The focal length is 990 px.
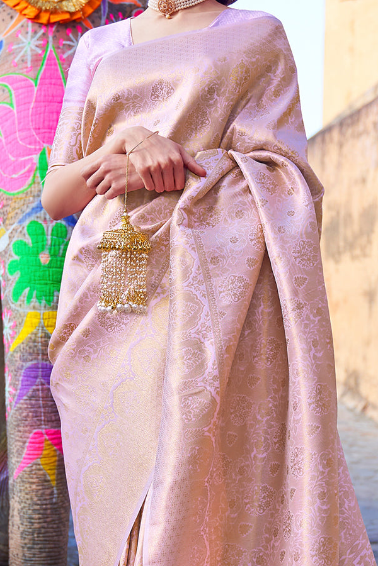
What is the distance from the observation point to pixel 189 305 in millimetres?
1499

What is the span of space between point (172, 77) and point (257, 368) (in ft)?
1.62

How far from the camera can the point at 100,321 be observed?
63.3 inches

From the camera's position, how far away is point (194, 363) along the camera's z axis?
4.81 feet

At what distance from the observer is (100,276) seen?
1.59m

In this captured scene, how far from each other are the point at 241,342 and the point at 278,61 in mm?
484

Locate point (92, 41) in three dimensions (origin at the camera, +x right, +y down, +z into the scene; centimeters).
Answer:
(-17, -43, 179)

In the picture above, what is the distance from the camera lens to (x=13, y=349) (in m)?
2.05

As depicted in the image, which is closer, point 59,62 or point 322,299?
point 322,299

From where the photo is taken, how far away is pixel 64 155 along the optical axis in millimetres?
1754

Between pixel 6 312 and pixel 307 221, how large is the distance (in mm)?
771

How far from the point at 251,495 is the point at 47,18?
1.23 meters

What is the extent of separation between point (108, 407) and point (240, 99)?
548mm

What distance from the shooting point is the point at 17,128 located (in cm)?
216

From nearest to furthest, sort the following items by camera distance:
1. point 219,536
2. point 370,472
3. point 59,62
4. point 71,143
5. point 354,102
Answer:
point 219,536 → point 71,143 → point 59,62 → point 370,472 → point 354,102

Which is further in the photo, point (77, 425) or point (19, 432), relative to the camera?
point (19, 432)

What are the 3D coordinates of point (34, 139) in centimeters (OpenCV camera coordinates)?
(-33, -31, 213)

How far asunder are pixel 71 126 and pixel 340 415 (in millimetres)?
7373

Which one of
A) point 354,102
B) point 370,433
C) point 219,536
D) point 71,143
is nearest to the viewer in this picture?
point 219,536

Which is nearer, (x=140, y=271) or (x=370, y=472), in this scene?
(x=140, y=271)

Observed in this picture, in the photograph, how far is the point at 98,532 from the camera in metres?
1.57

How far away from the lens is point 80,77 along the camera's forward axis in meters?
1.78

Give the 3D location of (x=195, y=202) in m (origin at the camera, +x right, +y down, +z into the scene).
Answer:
(0.01, -0.13, 1.58)
